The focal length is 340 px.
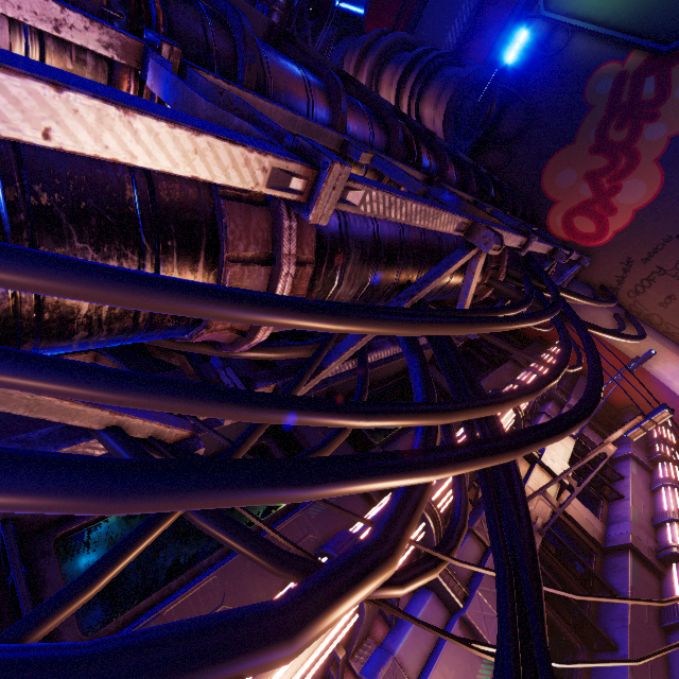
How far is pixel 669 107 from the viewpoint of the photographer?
1177cm

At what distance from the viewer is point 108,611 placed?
12.2 feet

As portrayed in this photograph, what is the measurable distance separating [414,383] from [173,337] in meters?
2.06

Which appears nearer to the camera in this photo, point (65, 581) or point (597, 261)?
point (65, 581)

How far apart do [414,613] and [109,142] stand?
604cm

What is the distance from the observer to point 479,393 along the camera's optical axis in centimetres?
287

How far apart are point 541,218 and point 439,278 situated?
46.8 feet

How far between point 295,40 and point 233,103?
384cm

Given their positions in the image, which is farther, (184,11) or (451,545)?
(184,11)

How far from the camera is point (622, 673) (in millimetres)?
5180

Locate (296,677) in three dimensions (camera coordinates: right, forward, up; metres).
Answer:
(-0.39, 3.08, -3.06)

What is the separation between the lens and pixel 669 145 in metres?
11.9

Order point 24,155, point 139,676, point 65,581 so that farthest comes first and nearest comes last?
point 65,581 > point 24,155 > point 139,676

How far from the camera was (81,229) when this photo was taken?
151cm

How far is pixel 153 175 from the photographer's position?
1.75 m

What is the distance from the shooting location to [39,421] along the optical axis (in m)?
4.19

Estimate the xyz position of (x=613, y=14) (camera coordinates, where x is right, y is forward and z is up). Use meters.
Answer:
(9.59, 11.88, 11.37)

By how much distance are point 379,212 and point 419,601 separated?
541 centimetres

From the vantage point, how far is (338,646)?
3.56m

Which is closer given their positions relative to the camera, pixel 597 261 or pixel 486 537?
pixel 486 537

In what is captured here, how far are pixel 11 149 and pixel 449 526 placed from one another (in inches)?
122

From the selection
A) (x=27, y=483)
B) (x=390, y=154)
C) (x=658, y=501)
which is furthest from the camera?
(x=658, y=501)

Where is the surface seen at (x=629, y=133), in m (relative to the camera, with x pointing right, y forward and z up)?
(10.70, 12.52, 7.61)
